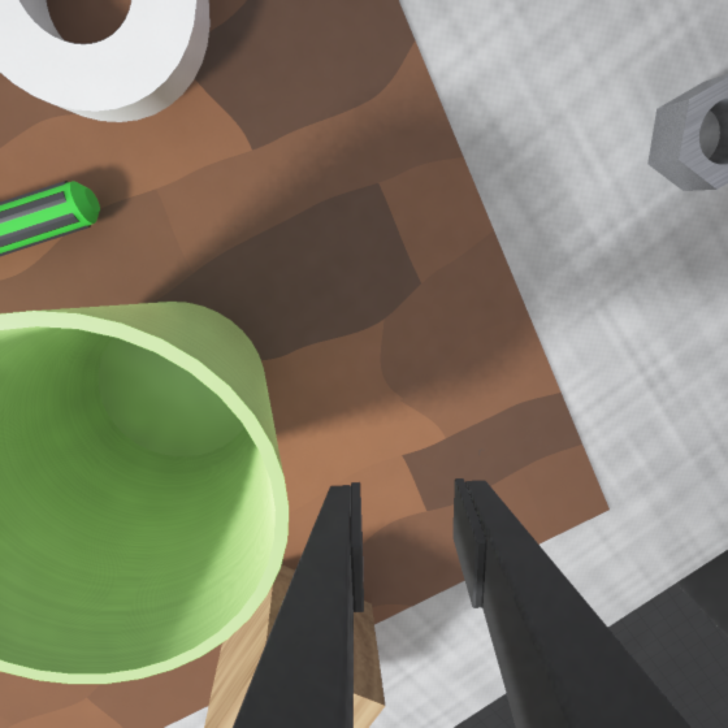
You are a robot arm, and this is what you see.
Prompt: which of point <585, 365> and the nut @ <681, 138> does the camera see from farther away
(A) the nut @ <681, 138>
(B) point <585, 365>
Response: B

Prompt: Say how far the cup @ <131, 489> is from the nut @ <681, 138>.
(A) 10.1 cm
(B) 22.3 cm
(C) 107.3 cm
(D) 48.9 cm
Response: B

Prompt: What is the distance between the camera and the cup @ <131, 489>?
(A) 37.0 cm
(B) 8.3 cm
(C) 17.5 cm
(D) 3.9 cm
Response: C

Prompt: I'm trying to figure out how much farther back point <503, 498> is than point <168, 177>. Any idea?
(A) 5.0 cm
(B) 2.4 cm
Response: A

